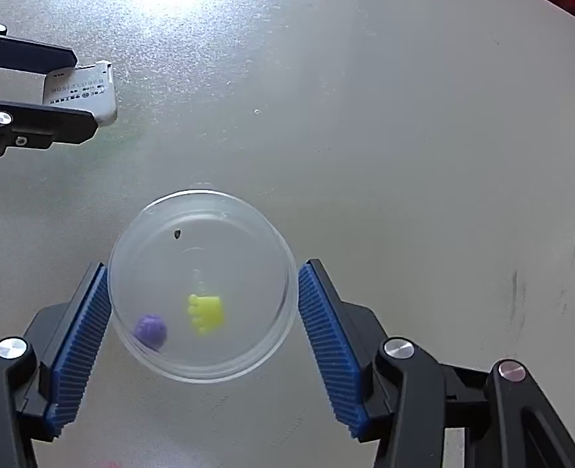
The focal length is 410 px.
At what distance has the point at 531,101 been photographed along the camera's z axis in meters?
0.251

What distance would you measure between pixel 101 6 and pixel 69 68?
0.126 meters

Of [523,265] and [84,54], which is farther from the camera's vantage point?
[84,54]

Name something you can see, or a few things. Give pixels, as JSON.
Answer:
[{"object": "clear plastic cup", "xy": [203, 284]}]

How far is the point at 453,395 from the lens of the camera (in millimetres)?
76

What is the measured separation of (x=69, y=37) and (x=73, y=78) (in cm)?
10.8

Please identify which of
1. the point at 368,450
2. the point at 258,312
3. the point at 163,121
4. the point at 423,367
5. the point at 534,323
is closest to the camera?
the point at 423,367

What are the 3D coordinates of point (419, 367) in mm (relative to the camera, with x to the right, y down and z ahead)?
(28, 28, 78)

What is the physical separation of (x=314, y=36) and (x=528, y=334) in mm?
231

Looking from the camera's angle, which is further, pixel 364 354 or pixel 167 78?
pixel 167 78

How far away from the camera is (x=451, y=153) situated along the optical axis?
0.744 ft

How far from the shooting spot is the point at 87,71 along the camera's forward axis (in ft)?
0.596

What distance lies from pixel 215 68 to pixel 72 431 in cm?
22.4

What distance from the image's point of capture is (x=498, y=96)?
24.9 centimetres

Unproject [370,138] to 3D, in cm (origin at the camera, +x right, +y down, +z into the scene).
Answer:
(4.9, -5.3, 22.6)

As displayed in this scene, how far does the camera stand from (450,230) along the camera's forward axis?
20.8 cm

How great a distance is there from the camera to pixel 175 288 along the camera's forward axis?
10.6 centimetres

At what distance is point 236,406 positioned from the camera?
0.548ft
